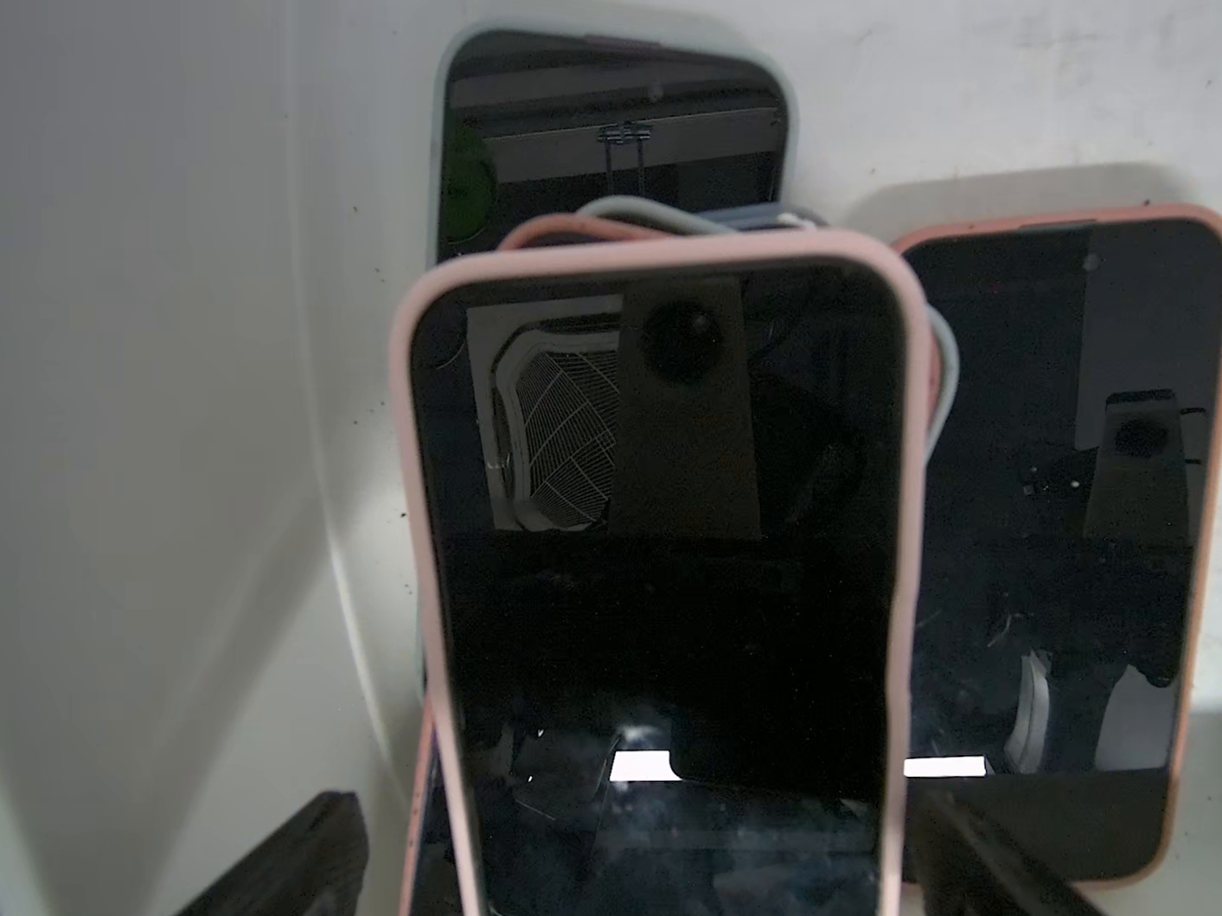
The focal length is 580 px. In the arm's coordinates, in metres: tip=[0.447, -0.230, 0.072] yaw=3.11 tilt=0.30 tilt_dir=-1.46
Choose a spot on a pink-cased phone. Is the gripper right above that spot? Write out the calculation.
Pink-cased phone: pixel (728, 250)
Spot straight below the gripper: (643, 832)
Error right in the image ≈ 0.012 m
Error up in the image ≈ 0.084 m
Image right, in the arm's axes = (cos(yaw), sin(yaw)) = (cos(3.11), sin(3.11)) = (-1.000, 0.032)
Image up, in the arm's axes = (-sin(yaw), cos(yaw)) = (-0.032, -1.000)
Move = error right × image right + error up × image up = 0.012 × (-1.000, 0.032) + 0.084 × (-0.032, -1.000) = (-0.015, -0.084) m
Target = tip + move = (0.447, -0.230) + (-0.015, -0.084) = (0.432, -0.314) m
Distance to move = √((-0.015)² + (-0.084)²) = 0.085 m
Lined up (within 0.02 m)? 0.085 ≥ 0.02, so no
